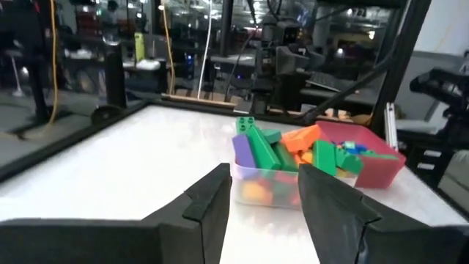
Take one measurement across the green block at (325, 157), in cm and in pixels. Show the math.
Physical size ≈ 3.3 cm
Edge pixels: (314, 158), (335, 157)
Size in pixels = √((335 − 314)² + (158 − 157)²) = 21 px
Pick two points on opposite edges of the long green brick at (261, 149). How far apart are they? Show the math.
Physical size ≈ 2.8 cm
Edge pixels: (253, 154), (269, 145)
Size in pixels = √((269 − 253)² + (154 − 145)²) = 18 px
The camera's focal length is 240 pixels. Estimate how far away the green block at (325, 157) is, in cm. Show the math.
Depth = focal length × physical size / size in pixels = 240 × 3.3 / 21 = 37.7 cm
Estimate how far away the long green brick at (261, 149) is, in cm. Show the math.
Depth = focal length × physical size / size in pixels = 240 × 2.8 / 18 = 37.3 cm
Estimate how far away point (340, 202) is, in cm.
6.8
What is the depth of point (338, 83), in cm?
108.1
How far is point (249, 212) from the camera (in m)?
0.354
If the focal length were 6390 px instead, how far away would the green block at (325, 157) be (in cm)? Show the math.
Depth = focal length × physical size / size in pixels = 6390 × 3.3 / 21 = 1004.1 cm
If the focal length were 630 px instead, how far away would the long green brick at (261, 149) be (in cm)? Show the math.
Depth = focal length × physical size / size in pixels = 630 × 2.8 / 18 = 98.0 cm
